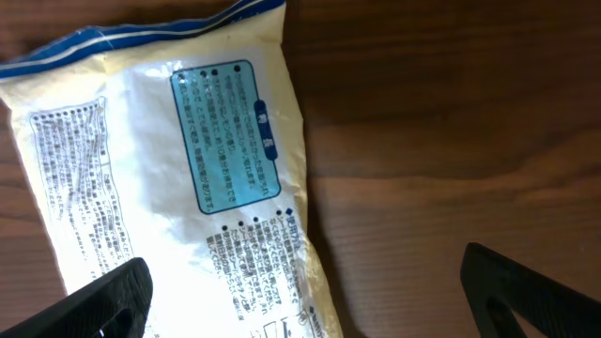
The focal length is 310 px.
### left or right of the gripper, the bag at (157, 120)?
left

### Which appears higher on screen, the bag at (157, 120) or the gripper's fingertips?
the bag at (157, 120)

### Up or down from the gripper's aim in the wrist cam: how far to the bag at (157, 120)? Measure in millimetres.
36 up

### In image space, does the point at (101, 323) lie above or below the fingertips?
below

